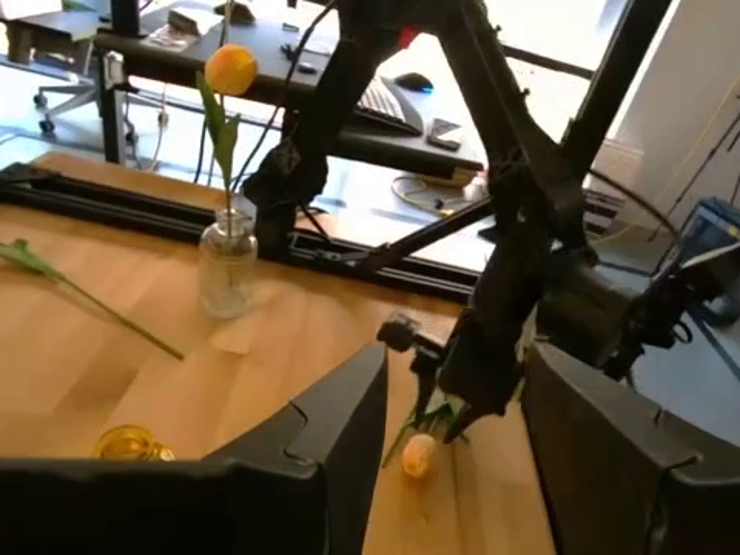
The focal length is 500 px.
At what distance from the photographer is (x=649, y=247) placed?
3.352 meters

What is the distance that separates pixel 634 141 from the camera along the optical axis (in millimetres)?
3214

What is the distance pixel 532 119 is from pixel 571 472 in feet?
1.234

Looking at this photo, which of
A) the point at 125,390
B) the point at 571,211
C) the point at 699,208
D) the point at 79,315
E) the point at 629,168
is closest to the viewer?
the point at 571,211

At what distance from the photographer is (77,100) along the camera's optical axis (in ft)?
9.272

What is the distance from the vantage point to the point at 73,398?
47.7 centimetres

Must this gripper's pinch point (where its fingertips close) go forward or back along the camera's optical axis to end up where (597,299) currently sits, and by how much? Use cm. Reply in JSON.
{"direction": "forward", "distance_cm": 27.4}

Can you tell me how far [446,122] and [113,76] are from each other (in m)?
0.744

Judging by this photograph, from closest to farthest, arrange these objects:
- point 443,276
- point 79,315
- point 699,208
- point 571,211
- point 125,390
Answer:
point 571,211, point 125,390, point 79,315, point 443,276, point 699,208

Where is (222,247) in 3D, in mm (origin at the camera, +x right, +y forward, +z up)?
(-166, 580, 34)

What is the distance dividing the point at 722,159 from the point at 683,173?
249 mm

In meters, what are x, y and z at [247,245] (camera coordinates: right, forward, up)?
(-0.142, 0.596, 0.037)

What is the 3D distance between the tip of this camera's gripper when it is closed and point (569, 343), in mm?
323

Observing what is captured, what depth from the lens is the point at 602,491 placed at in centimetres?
6.6

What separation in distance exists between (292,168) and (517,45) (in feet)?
10.289

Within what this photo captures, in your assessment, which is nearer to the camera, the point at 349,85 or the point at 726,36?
the point at 349,85

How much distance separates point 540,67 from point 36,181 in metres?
3.282

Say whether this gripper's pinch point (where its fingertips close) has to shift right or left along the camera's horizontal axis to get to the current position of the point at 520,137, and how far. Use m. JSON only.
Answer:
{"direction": "right", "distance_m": 0.105}

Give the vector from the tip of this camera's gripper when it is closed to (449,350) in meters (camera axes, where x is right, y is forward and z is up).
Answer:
(0.054, 0.332, -0.045)

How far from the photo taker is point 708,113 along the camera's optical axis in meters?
3.095

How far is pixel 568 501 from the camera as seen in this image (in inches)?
3.06

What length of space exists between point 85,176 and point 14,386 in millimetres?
421

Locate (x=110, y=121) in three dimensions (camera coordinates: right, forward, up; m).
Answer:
(-1.086, 2.161, 0.657)

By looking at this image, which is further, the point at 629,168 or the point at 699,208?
the point at 629,168

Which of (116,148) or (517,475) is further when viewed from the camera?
(116,148)

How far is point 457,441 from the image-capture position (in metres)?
0.536

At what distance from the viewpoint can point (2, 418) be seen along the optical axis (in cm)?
44.7
